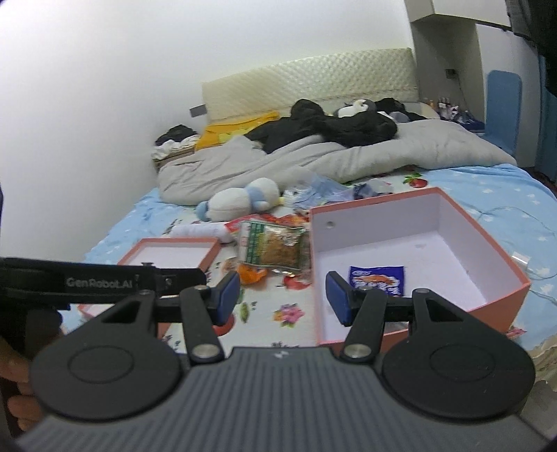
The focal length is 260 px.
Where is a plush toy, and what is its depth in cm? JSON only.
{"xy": [229, 204], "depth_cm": 72.9}
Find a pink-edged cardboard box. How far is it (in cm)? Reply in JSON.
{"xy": [420, 231], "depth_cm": 55.9}
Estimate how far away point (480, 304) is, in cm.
33.9
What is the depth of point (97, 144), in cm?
141.4
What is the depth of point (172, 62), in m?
1.964
